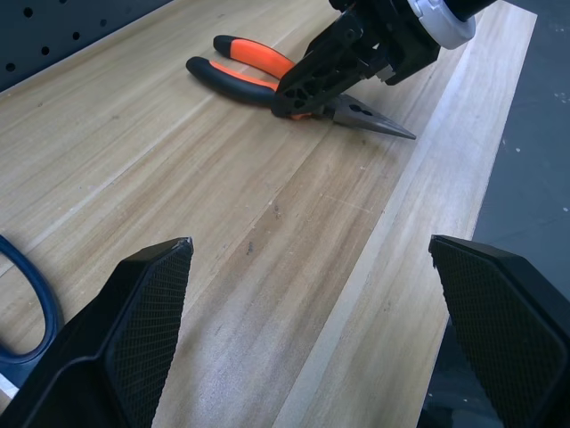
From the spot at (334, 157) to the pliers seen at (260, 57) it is 95 mm.
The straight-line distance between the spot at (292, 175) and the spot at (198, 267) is 79 mm.
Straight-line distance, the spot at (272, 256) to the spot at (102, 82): 168 mm.
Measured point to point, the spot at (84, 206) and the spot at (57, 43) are 133 mm apart.
